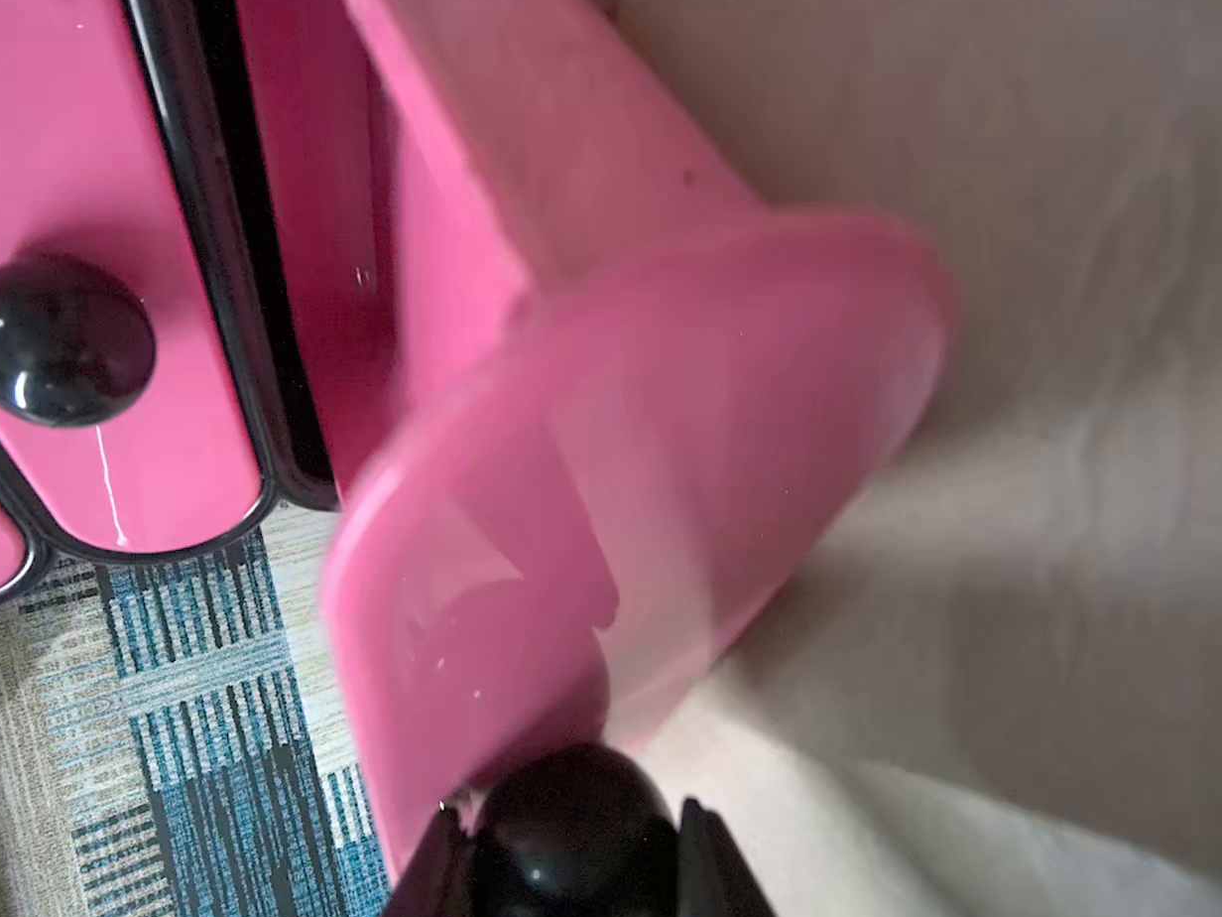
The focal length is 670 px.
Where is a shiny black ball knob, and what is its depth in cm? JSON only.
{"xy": [56, 331], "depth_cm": 12.5}
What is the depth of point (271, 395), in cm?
18.0
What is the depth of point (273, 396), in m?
0.181
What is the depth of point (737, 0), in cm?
7.6
